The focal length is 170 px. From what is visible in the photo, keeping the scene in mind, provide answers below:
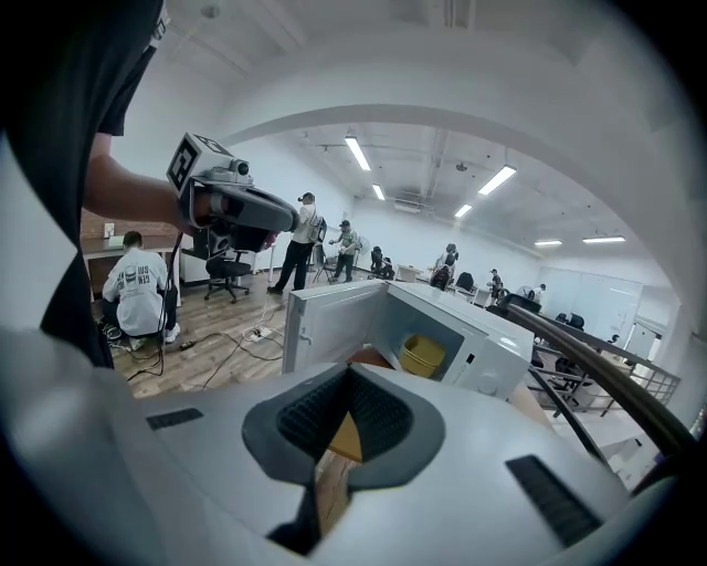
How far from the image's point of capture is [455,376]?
0.324 meters

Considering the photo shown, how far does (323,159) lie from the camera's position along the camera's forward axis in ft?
12.525

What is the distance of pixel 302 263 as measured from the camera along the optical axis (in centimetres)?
278.8

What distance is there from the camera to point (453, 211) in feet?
16.990

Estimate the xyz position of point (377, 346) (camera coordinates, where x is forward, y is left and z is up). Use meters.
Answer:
(0.572, -0.087, -0.231)

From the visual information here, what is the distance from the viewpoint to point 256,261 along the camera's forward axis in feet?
11.077

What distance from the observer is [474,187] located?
11.975 feet

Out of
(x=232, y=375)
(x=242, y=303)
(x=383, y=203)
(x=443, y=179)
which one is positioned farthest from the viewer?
(x=383, y=203)

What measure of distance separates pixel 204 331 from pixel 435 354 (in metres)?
1.996

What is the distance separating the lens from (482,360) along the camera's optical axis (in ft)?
0.879

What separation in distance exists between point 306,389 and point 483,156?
4.292m

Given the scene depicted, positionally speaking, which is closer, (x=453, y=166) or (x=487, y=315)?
(x=487, y=315)

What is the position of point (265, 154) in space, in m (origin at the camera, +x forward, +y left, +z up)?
(2.453, 1.629, 2.390)

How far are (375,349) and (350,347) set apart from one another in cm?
11.9

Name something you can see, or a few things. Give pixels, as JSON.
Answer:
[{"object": "yellow tub", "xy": [422, 355]}, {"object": "open door", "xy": [330, 322]}]

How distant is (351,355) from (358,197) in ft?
21.561

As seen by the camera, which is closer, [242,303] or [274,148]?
[242,303]

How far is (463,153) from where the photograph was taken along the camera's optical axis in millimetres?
2495
